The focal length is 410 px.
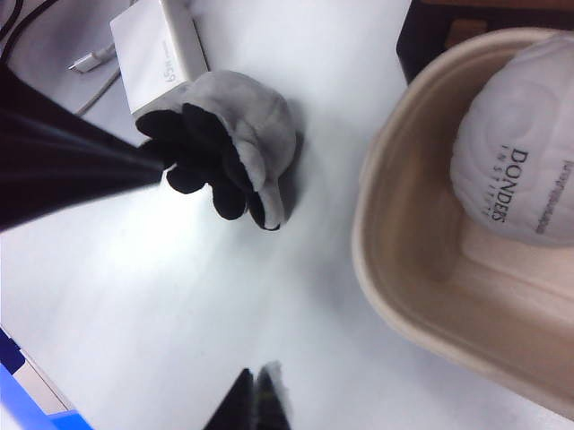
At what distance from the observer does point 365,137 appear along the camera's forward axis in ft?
0.691

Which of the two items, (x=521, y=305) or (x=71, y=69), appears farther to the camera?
(x=71, y=69)

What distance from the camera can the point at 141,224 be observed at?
26.3 centimetres

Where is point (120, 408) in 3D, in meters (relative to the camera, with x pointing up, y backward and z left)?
(-0.119, -0.250, 0.105)

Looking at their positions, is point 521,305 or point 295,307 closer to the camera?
point 521,305

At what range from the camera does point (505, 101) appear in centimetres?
12.4

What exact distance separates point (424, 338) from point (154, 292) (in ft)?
0.560

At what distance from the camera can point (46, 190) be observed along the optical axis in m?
0.158

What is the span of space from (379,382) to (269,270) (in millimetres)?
78

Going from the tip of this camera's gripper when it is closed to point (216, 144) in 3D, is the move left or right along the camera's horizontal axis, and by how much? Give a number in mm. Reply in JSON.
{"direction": "left", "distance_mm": 23}

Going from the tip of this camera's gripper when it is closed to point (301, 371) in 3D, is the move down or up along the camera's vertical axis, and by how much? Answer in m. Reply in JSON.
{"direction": "down", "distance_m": 0.043}

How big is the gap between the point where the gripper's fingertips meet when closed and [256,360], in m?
0.130

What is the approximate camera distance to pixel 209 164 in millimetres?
192

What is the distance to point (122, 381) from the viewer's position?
25.2 centimetres

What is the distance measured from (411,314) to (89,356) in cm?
21.8

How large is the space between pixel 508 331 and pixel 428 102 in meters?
0.093

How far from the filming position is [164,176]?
0.258 metres

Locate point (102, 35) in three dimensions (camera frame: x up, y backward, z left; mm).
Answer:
(131, -300, 139)

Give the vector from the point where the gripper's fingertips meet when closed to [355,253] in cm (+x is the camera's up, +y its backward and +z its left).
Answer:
(2.2, -6.0, -3.3)

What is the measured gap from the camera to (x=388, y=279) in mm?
158

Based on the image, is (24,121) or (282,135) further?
(282,135)

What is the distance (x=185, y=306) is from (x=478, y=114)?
0.186 metres

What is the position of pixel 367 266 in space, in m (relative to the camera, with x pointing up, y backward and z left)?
(-0.020, -0.154, -0.028)

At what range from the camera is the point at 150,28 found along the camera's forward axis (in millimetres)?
238

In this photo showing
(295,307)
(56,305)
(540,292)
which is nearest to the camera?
(540,292)

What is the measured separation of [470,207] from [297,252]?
0.095 meters

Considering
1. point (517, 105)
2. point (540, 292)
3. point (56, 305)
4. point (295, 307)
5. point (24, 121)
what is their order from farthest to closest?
point (56, 305)
point (295, 307)
point (540, 292)
point (24, 121)
point (517, 105)
